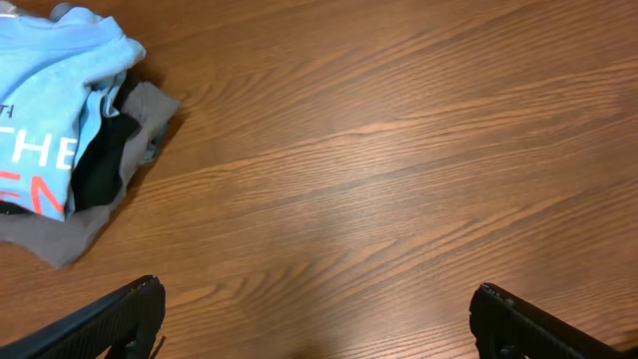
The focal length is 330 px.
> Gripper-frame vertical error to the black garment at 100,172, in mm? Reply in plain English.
The up/down move of the end effector in its own frame that lines it up with the black garment at 100,172 is 87 millimeters down.
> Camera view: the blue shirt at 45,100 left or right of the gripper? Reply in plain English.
To reach the blue shirt at 45,100, the hand has to go left.
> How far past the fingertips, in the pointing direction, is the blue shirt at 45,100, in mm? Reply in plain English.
To be level with the blue shirt at 45,100, the gripper must still advance 262 millimeters.
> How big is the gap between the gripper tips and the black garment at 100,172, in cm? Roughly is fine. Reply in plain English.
The Euclidean distance from the gripper fingertips to the black garment at 100,172 is 39 centimeters.
